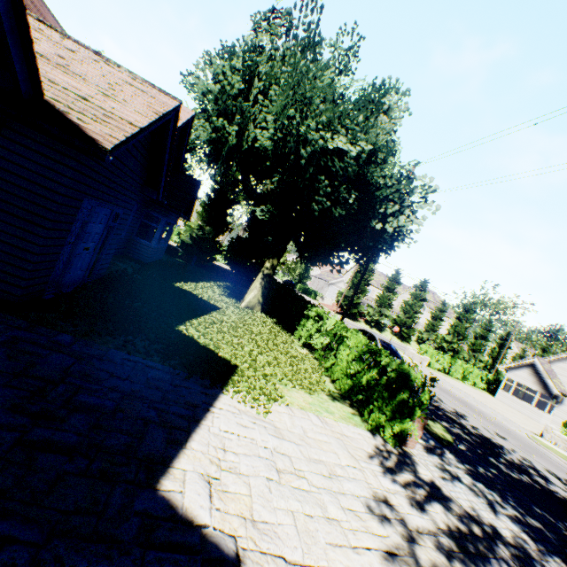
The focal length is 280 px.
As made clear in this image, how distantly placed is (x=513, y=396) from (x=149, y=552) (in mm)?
34978

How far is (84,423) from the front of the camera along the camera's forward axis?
333cm

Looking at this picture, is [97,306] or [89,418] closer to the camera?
[89,418]

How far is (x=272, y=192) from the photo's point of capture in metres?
11.6

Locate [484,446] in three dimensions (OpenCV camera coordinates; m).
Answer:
(6.95, 5.66, 9.82)

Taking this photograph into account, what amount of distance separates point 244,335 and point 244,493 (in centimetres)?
650

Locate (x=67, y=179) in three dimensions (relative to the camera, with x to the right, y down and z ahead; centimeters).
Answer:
(-384, -185, 505)

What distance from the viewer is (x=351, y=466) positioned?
4.98 m

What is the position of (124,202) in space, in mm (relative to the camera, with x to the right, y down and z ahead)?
(-4523, -2305, 8062)

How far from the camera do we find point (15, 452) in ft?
8.76

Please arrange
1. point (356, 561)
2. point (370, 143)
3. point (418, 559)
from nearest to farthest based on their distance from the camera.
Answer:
1. point (356, 561)
2. point (418, 559)
3. point (370, 143)

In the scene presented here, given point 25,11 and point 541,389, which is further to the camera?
point 541,389

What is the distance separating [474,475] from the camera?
6.90 metres

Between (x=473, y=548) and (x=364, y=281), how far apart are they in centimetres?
4272

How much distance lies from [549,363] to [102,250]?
3633 centimetres

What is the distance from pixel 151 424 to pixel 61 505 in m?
1.39

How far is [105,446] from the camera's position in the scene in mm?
3172

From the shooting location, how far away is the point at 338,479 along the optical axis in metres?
4.46

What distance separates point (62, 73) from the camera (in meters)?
5.37

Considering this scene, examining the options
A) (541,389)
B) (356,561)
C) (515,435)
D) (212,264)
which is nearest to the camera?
(356,561)

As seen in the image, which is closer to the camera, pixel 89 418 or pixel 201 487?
pixel 201 487

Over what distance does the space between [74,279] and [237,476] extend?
645 centimetres

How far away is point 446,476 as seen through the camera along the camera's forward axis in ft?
20.6
